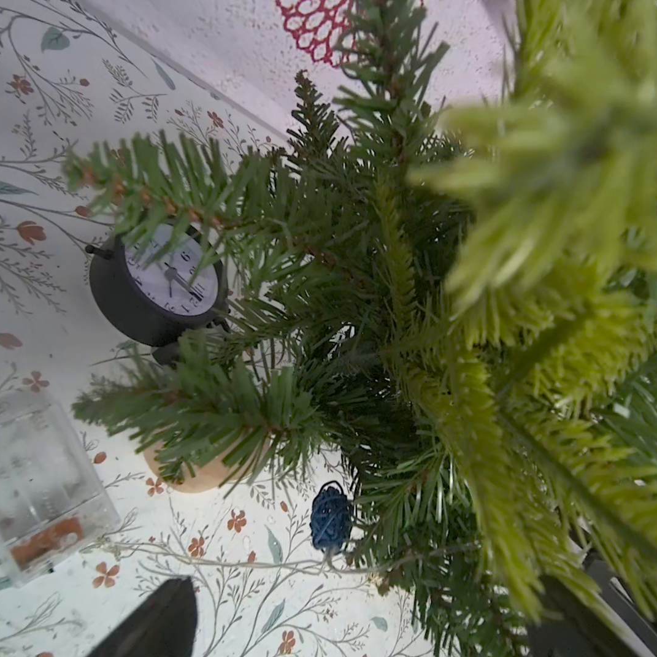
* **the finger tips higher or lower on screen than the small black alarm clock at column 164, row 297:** Lower
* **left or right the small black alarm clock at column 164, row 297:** Left
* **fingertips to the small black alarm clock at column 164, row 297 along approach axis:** 0.210 metres
